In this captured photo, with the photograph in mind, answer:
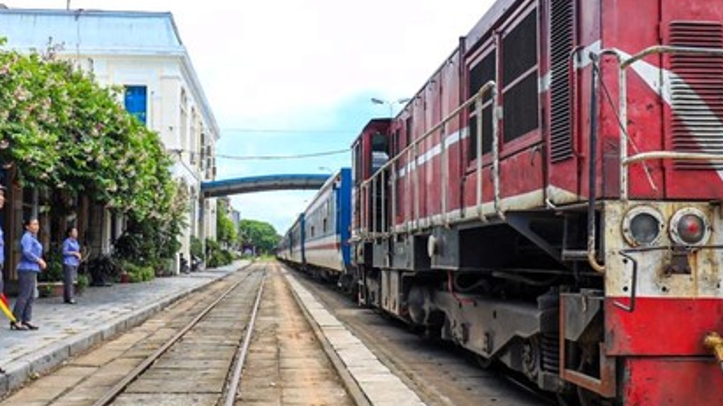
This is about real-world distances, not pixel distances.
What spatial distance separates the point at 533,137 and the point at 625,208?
149cm

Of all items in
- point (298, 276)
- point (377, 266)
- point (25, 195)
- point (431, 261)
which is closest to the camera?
point (431, 261)

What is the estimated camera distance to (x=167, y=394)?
7.17 metres

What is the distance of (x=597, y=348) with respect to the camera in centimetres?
515

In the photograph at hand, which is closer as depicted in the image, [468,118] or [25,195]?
[468,118]

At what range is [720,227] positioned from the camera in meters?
4.69

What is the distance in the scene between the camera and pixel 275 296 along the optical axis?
23340 mm

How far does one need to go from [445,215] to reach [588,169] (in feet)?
10.9

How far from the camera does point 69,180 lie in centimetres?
1771

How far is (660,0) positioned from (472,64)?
315 cm

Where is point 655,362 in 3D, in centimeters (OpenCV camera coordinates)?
(167, 91, 457)

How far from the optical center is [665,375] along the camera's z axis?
456 cm

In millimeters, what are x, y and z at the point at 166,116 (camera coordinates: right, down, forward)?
(-10143, -4501, 40673)

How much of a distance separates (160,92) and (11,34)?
828 cm

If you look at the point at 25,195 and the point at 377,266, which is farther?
the point at 25,195

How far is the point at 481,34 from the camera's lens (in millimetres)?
7822

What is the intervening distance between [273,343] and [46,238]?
563 inches

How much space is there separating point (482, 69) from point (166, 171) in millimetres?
20852

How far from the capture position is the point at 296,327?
1360 centimetres

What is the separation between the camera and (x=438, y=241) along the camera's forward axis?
8343 millimetres

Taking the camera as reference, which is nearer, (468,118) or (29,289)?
(468,118)

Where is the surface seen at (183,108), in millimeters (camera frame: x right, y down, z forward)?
(-9814, -5271, 43247)

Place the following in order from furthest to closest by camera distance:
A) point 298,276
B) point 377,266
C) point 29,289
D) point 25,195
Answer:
point 298,276 → point 25,195 → point 377,266 → point 29,289
